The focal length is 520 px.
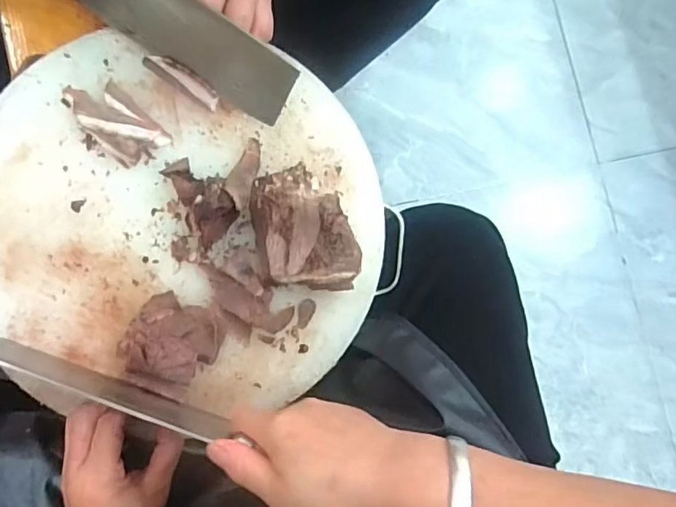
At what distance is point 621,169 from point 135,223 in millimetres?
919

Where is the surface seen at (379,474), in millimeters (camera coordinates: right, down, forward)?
(22, 118, 279)

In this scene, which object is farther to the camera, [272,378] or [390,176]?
[390,176]

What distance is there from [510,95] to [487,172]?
155mm

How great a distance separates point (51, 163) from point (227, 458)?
29.5cm

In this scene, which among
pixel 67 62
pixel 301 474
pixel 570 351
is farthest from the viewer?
pixel 570 351

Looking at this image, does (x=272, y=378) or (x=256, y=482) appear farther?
(x=272, y=378)

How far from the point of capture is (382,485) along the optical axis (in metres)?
0.275

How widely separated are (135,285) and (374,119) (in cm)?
64.7

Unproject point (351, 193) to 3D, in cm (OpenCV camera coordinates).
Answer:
(1.2, -5.5, 47.2)

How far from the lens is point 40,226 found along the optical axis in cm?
41.8

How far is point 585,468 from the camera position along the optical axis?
3.017ft

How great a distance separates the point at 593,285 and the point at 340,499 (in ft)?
2.813

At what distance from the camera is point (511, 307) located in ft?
1.581

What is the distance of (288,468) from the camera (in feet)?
0.951

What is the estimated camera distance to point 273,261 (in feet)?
1.384

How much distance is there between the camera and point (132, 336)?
1.379ft

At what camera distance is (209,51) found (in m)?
0.418

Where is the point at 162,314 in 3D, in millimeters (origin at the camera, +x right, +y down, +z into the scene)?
(-147, 51, 424)

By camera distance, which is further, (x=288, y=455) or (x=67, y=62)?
(x=67, y=62)

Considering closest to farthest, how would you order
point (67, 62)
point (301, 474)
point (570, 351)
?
1. point (301, 474)
2. point (67, 62)
3. point (570, 351)

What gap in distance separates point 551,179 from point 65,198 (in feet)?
2.817

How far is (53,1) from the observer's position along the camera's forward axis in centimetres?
47.7
